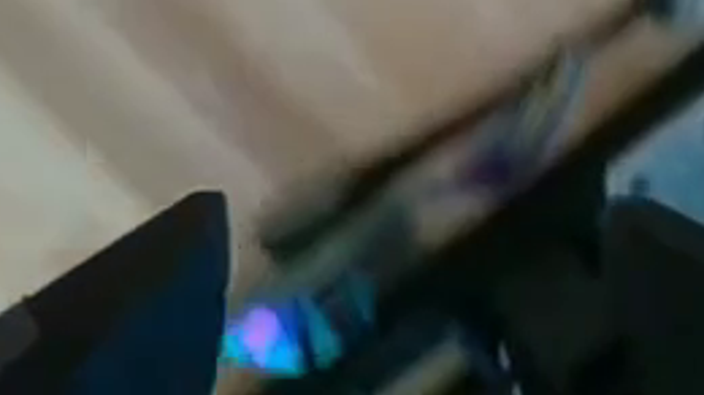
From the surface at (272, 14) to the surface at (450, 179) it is 79 millimeters.
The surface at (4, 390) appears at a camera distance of 62 millimeters.
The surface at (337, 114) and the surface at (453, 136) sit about 40 millimeters from each other.
